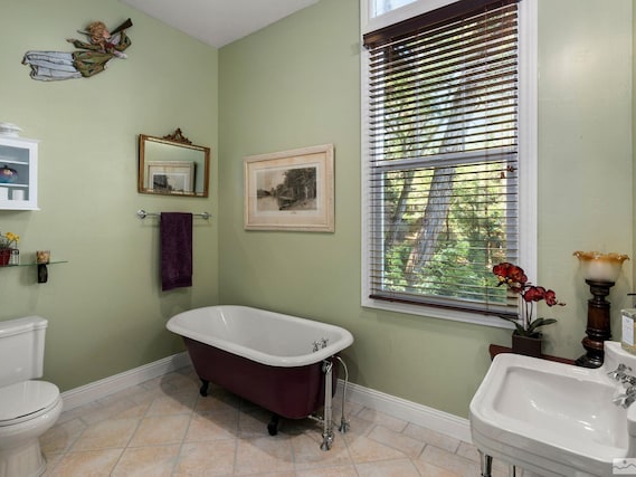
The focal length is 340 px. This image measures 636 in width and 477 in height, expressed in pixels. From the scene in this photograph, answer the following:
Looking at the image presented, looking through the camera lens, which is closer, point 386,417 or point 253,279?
point 386,417

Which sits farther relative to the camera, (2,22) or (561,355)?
(2,22)

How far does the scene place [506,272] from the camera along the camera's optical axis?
168cm

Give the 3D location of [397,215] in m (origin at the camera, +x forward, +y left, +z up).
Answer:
(2.25, -0.52, 0.16)

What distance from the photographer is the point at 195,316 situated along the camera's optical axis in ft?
9.03

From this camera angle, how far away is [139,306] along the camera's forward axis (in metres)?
2.81

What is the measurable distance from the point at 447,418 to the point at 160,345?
233cm

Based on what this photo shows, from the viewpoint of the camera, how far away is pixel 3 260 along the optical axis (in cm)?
201

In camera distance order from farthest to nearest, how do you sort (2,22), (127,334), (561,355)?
(127,334), (2,22), (561,355)

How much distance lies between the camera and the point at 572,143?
1.67 meters

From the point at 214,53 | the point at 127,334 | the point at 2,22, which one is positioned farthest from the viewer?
the point at 214,53

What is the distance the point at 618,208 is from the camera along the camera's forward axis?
1573mm

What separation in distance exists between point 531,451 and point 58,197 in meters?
2.86

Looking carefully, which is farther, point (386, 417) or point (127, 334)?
point (127, 334)

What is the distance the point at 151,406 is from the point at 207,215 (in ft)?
5.29

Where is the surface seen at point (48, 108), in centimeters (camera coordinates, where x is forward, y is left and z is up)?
(228, 178, 86)

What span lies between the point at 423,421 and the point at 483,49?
2243mm

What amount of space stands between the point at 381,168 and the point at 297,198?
0.74 m

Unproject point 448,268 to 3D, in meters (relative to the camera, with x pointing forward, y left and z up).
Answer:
(2.06, -0.79, -0.18)

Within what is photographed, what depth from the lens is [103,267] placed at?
259 centimetres

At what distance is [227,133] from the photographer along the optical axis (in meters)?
3.25

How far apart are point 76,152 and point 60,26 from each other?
0.83 metres

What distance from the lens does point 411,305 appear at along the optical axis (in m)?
2.17
